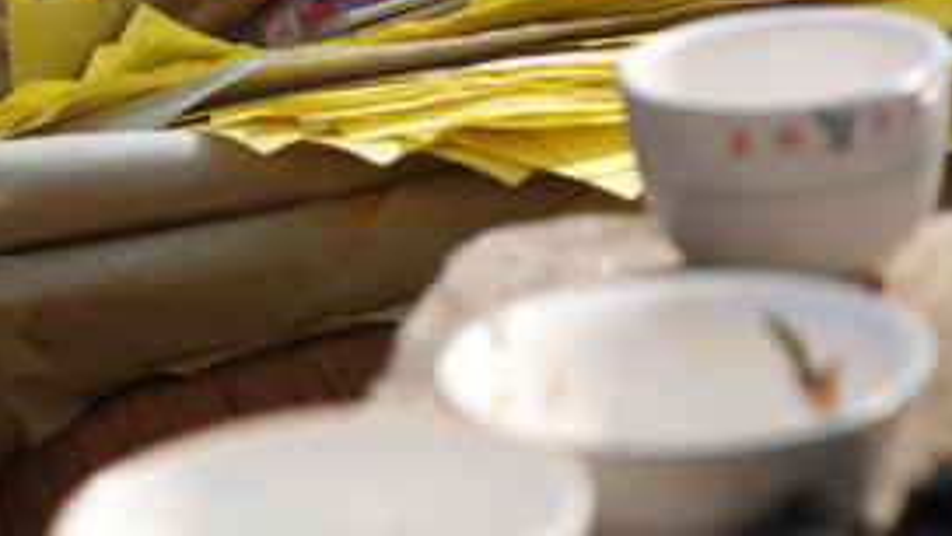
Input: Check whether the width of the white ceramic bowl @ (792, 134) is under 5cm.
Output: no
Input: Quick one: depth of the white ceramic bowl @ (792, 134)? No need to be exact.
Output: 48in, roughly.
